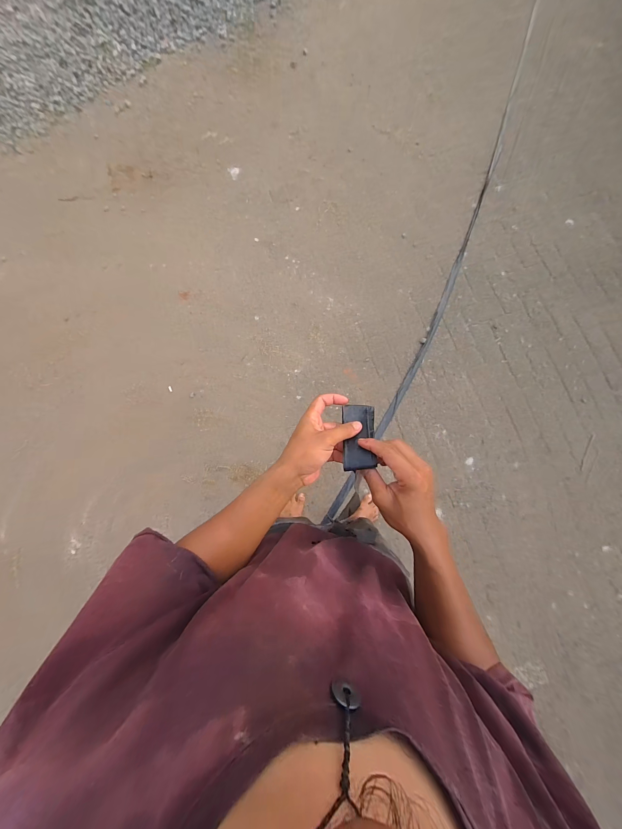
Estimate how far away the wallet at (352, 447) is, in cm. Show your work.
Opposite edges: (359, 405), (360, 470)
True span ≈ 9.5 cm
Span in pixels = √((360 − 359)² + (470 − 405)²) = 65 px
Focal length ≈ 290 px
Distance from the camera = focal length × true span ÷ span in pixels = 290 × 9.5 ÷ 65 = 42.4 cm
